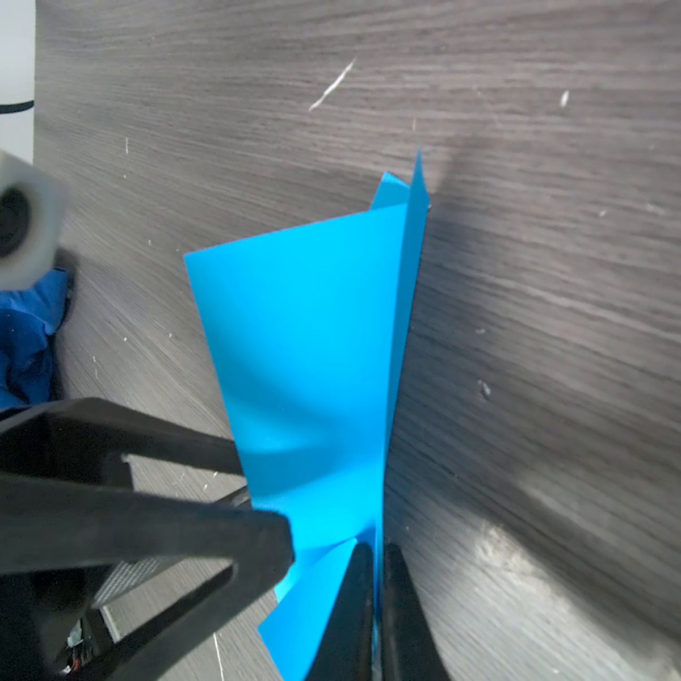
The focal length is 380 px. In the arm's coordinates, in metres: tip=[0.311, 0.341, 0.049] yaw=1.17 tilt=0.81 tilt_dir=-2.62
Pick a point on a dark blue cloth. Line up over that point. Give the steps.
Dark blue cloth: pixel (11, 372)
Going straight down, the gripper lands at: (440, 515)
Offset right in the image ≈ -0.425 m
Offset up in the image ≈ 0.025 m
Image right, in the arm's axes = (cos(yaw), sin(yaw)) = (cos(1.17), sin(1.17)) = (0.390, 0.921)
Image up, in the arm's axes = (-sin(yaw), cos(yaw)) = (-0.921, 0.390)
Move = offset right * image right + offset up * image up = -0.425 * (0.390, 0.921) + 0.025 * (-0.921, 0.390) = (-0.189, -0.382) m
Target = tip + move = (0.311, 0.341) + (-0.189, -0.382) = (0.122, -0.041) m
Distance to move = sqrt((-0.189)^2 + (-0.382)^2) = 0.426 m
Lined up before moving (within 0.02 m)? 0.426 >= 0.02, so no
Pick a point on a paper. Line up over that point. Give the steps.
Paper: pixel (302, 294)
Going straight down, the gripper lands at: (440, 515)
Offset right in the image ≈ -0.027 m
Offset up in the image ≈ 0.064 m
Image right, in the arm's axes = (cos(yaw), sin(yaw)) = (cos(1.17), sin(1.17)) = (0.390, 0.921)
Image up, in the arm's axes = (-sin(yaw), cos(yaw)) = (-0.921, 0.390)
Move = offset right * image right + offset up * image up = -0.027 * (0.390, 0.921) + 0.064 * (-0.921, 0.390) = (-0.069, 0.000) m
Target = tip + move = (0.311, 0.341) + (-0.069, 0.000) = (0.242, 0.341) m
Distance to move = sqrt((-0.069)^2 + 0.000^2) = 0.069 m
Lined up before moving (within 0.02 m)? 0.069 >= 0.02, so no
